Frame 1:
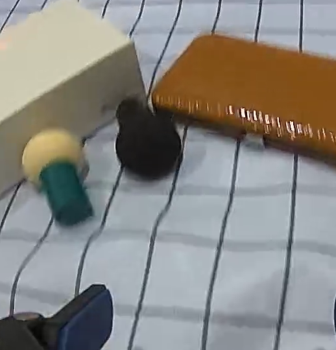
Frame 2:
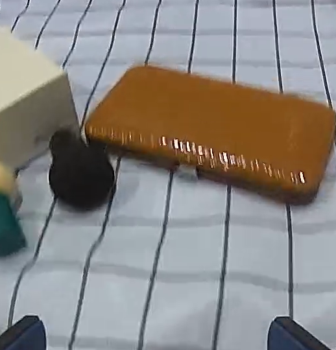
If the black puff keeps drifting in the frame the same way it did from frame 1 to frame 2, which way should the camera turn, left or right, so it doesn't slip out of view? left
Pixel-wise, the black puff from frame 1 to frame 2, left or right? left
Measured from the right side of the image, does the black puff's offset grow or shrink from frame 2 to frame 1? shrink
